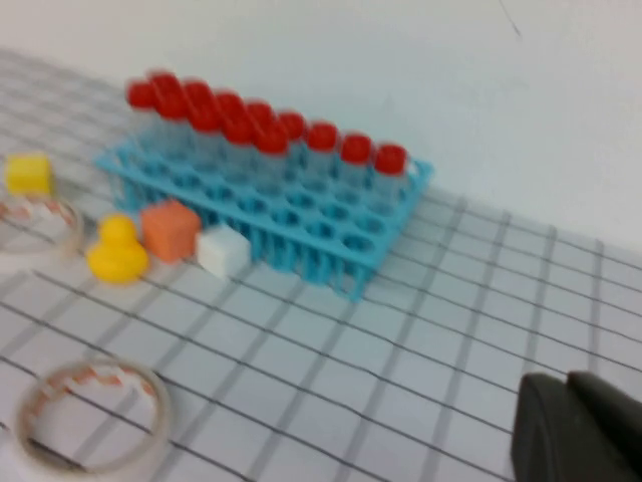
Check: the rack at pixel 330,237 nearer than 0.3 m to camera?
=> No.
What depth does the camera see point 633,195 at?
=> 0.625 m.
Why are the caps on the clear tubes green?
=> They aren't green; the caps are red.
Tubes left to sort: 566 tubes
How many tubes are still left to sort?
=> 566 tubes
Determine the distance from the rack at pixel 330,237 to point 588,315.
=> 0.254 m.
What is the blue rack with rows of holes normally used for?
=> It is used to hold tubes or vials upright and keep them in order.
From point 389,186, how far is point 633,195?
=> 0.278 m.
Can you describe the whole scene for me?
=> A blue rack partly filled with clear, red-capped tubes sits on a white surface marked with a grid of grey lines. Near it are a few small yellow, orange and white objects, and round, pale, ring-shaped items are at the left. A dark object, likely part of the gripper, shows in the lower right corner.
